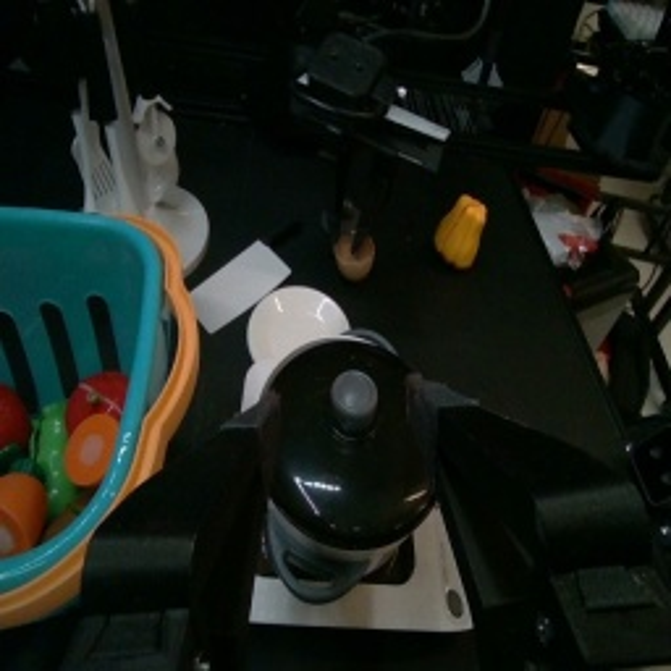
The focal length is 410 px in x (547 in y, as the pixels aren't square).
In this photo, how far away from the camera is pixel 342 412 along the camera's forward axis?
0.740 ft

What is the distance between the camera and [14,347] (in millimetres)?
292

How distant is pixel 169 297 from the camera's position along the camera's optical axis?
0.810ft

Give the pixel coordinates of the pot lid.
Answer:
[342, 467]

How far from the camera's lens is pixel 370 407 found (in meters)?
0.226

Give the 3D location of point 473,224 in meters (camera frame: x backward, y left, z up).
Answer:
(-0.524, -0.174, 0.110)

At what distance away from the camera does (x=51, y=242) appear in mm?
268

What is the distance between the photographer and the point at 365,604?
0.869ft

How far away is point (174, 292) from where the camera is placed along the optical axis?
0.810 feet

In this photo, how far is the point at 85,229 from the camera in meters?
0.267

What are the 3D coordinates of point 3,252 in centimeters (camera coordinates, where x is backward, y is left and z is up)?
(-26.5, 21.7, 4.2)
